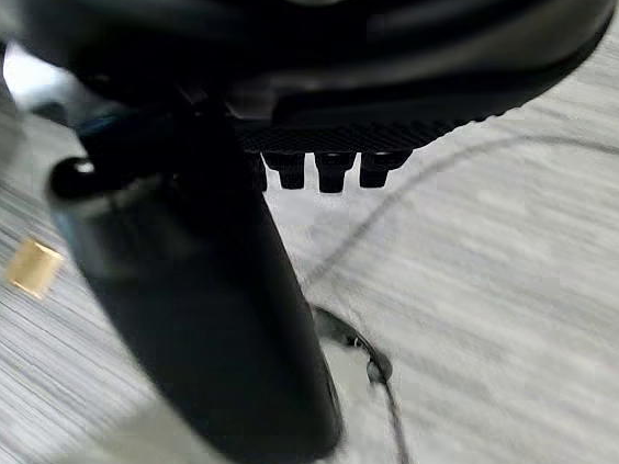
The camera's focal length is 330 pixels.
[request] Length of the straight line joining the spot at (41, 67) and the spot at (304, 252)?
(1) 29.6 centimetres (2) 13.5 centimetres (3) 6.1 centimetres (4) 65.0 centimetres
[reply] 4
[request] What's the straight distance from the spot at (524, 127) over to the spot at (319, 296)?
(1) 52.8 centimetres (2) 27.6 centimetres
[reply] 1
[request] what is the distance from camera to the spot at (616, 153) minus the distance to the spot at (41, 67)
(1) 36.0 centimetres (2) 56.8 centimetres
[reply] 2
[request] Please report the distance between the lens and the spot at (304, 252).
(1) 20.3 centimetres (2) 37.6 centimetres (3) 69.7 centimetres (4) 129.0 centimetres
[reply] 3
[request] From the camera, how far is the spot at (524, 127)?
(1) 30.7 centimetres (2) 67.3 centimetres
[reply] 2
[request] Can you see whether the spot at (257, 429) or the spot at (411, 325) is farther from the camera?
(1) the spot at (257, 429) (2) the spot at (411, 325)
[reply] 2
